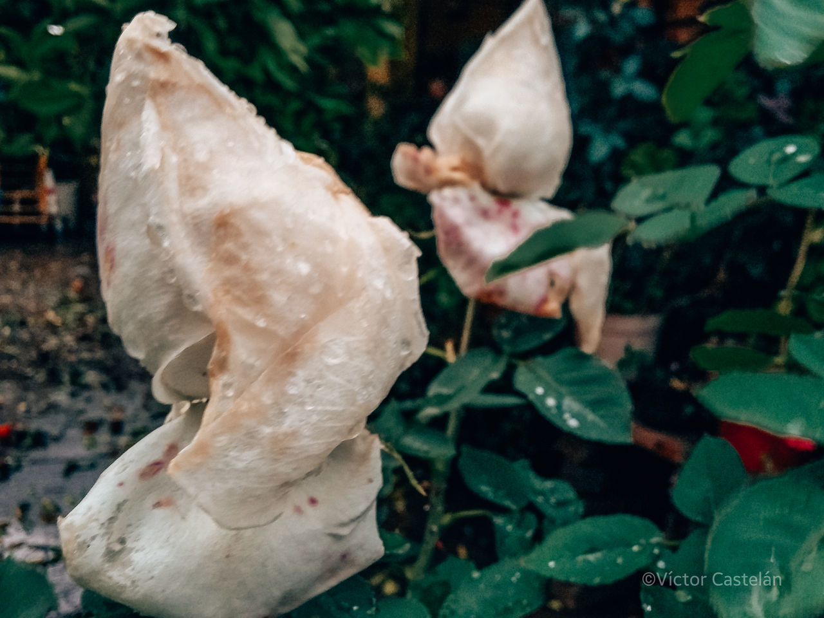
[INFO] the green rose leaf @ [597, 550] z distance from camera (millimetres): 217
